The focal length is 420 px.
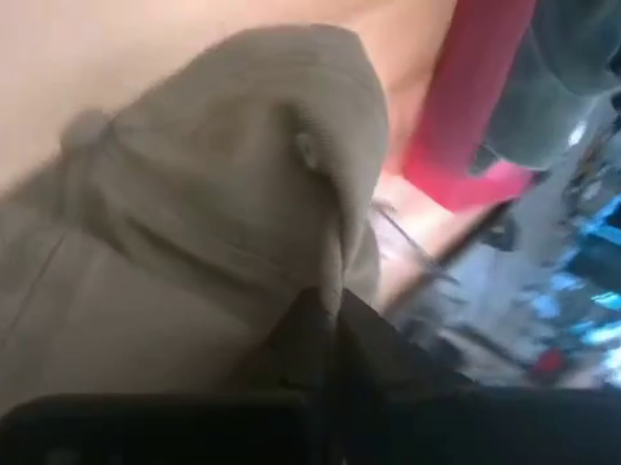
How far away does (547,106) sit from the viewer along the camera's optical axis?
383 millimetres

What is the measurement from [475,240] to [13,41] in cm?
62.9

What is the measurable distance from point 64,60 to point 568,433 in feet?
0.745

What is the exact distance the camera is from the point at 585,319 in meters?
4.086

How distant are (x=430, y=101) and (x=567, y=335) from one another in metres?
4.408

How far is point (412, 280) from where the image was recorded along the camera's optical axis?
59.8cm

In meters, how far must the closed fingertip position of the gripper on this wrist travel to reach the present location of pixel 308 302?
0.018

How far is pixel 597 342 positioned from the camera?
3.848 m

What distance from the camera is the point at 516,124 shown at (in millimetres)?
393

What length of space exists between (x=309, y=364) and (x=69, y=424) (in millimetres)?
39

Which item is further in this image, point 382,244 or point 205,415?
point 382,244

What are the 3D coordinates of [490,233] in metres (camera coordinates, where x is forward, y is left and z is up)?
(0.684, -0.287, -0.001)

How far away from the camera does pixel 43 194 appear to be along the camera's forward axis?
202mm

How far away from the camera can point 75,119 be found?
0.203 m

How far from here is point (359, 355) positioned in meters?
0.072

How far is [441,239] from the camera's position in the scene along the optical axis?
59.6 cm

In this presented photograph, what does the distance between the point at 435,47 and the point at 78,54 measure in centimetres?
29.8

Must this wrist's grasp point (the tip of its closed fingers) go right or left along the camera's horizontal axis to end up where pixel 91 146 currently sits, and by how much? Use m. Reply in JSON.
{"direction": "left", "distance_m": 0.116}

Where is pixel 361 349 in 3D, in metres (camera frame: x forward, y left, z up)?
(0.072, -0.009, -0.020)

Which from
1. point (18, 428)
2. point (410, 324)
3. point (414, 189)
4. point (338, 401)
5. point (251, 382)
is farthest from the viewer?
point (410, 324)

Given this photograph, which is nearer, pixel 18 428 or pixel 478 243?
pixel 18 428

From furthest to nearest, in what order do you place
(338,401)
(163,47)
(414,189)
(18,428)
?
(414,189) > (163,47) > (338,401) > (18,428)

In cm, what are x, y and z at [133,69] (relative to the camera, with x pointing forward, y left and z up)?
(21.2, 9.2, 8.5)

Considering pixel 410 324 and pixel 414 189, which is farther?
pixel 410 324

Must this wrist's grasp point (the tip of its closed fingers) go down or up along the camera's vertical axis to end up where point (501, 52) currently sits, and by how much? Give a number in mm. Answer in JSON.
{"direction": "up", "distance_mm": 172}

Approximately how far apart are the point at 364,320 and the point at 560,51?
368 millimetres

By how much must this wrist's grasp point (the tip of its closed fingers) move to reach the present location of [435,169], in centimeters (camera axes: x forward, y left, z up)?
(32.5, -12.2, 8.3)
